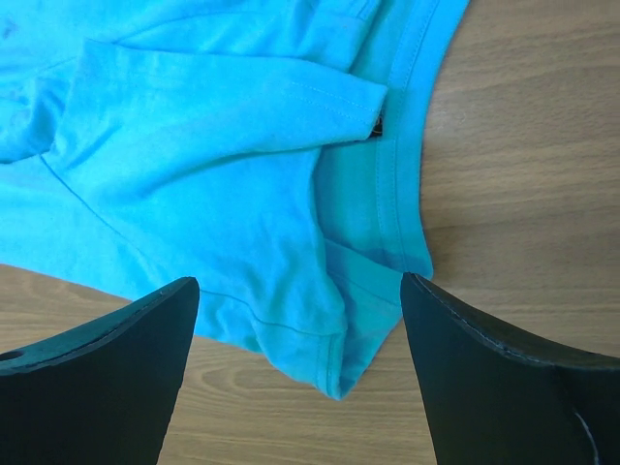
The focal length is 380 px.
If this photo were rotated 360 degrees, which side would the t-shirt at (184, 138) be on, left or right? left
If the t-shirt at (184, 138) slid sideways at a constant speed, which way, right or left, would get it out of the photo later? right
